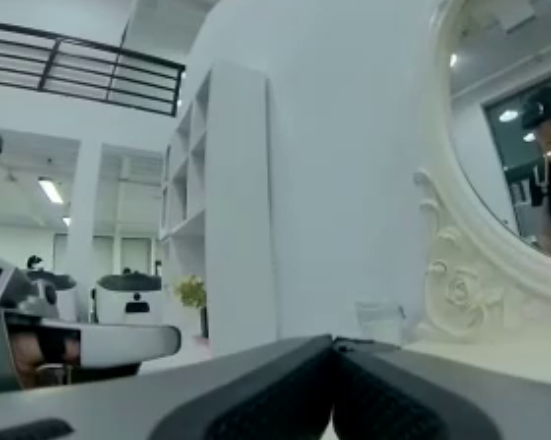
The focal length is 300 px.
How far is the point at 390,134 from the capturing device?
652mm

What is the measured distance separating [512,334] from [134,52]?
14.590ft

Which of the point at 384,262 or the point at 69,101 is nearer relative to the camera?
the point at 384,262

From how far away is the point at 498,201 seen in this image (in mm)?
409

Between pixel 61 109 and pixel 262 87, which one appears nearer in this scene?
pixel 262 87

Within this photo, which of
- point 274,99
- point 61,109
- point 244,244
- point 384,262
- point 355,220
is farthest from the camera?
point 61,109

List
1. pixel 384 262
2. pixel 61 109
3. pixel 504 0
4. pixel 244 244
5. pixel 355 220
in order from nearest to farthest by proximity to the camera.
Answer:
pixel 504 0 < pixel 384 262 < pixel 355 220 < pixel 244 244 < pixel 61 109

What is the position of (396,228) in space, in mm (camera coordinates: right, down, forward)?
(271, 23, 631)

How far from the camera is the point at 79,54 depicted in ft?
10.416

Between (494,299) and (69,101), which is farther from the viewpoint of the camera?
(69,101)

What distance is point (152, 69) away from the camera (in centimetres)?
355.9

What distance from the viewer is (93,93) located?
3.182 metres

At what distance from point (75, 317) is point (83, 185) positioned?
1.345 metres

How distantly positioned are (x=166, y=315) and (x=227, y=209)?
1062mm

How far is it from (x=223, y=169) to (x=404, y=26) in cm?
76.7

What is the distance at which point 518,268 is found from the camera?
344 millimetres

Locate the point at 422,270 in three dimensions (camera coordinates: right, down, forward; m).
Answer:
(0.302, 0.111, 0.568)

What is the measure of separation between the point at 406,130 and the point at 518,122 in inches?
10.21

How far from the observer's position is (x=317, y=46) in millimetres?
943

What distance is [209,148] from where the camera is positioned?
1.083 m

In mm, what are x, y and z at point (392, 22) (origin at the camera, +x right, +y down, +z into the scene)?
(297, -529, 644)

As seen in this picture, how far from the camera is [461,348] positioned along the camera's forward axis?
1.362 ft

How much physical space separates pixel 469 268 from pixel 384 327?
0.651 feet
